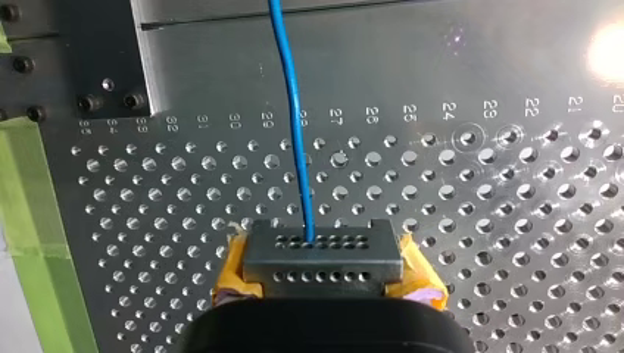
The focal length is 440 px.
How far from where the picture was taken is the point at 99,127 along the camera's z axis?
0.911 feet

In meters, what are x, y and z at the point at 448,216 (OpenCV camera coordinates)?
(0.076, 0.016, 0.252)

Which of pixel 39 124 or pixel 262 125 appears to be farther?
pixel 39 124

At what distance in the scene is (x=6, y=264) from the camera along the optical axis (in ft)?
1.083

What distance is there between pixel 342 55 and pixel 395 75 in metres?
0.030

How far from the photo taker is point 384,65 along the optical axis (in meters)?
0.233

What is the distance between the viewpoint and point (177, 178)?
0.278m

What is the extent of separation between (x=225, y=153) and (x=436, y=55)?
131 mm

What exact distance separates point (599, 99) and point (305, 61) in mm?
148

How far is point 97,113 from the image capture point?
0.884 feet

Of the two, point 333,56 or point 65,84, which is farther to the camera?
point 65,84

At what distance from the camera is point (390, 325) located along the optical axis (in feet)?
0.258

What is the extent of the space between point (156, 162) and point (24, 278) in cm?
15.3

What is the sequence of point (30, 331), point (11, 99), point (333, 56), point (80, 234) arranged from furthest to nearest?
point (30, 331) > point (80, 234) > point (11, 99) > point (333, 56)

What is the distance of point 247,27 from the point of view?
0.240 m

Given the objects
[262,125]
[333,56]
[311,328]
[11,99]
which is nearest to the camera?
[311,328]

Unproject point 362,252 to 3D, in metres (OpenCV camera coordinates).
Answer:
(0.013, 0.016, 0.114)

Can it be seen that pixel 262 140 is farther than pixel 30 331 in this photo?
No

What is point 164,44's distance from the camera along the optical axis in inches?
9.97

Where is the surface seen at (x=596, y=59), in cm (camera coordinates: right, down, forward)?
(13.5, -6.2, 21.3)

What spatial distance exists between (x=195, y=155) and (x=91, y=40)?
87 millimetres

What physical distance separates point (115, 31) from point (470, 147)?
208 mm

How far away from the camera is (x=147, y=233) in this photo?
0.971 ft
